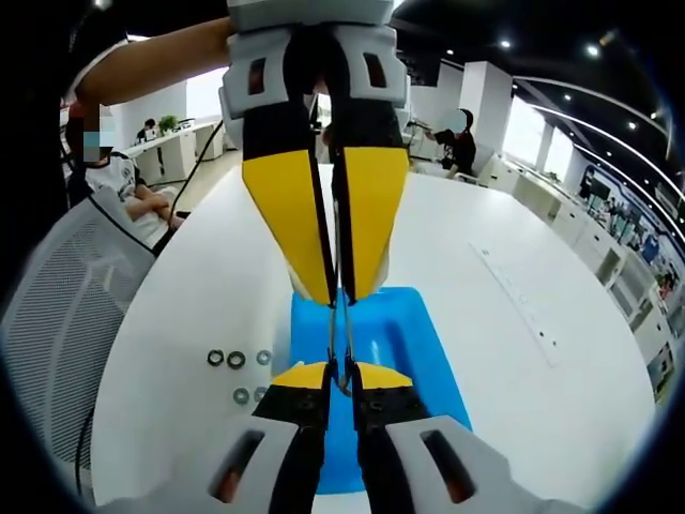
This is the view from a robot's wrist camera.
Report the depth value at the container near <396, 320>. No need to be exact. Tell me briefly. 9 inches.
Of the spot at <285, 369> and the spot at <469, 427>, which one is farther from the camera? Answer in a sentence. The more distant is the spot at <285, 369>.
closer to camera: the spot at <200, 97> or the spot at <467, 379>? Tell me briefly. Going with the spot at <467, 379>.
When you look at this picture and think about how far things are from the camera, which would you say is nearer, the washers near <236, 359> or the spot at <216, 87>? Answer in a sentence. It looks like the washers near <236, 359> is nearer.
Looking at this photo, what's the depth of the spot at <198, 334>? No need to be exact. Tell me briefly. Estimated at 8 inches.
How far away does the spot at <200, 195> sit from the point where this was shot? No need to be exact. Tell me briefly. Close to 84 inches.
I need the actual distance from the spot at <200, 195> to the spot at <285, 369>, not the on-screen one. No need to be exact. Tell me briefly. Looks like 105 inches.
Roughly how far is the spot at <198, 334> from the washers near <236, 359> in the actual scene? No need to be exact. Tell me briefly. About 2 inches.
